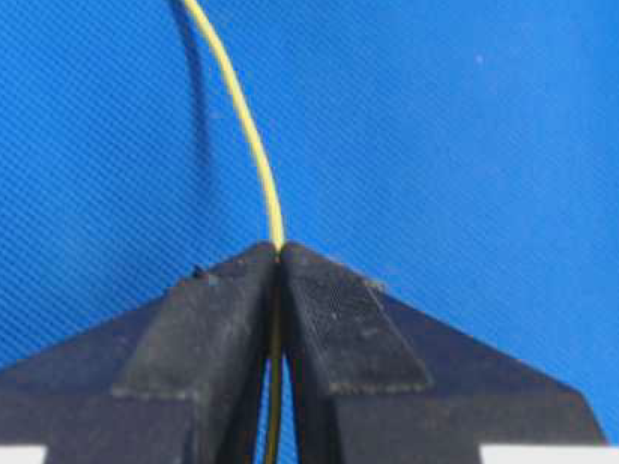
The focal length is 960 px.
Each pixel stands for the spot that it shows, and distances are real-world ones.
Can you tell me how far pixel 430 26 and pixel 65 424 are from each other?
0.471ft

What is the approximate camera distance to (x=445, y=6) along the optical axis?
7.82 inches

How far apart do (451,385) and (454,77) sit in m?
0.126

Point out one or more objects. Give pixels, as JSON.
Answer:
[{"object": "long thin yellow solder wire", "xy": [238, 104]}]

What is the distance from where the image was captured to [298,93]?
0.187m

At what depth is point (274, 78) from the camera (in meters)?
0.186

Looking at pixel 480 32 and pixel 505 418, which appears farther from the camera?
pixel 480 32

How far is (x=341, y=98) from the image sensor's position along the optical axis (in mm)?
190

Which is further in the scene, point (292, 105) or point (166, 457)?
point (292, 105)

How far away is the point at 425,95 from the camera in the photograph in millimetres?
196

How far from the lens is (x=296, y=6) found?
189 mm

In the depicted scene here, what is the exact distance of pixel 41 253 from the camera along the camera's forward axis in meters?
0.170

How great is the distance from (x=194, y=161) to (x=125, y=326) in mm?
84

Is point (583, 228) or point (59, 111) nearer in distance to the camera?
point (59, 111)

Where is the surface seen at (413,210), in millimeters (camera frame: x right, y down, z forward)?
(21, -4, 193)

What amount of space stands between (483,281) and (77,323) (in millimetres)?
81

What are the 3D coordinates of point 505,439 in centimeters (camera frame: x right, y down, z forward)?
(1.5, 1.6, 7.4)

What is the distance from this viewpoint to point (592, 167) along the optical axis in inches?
8.10
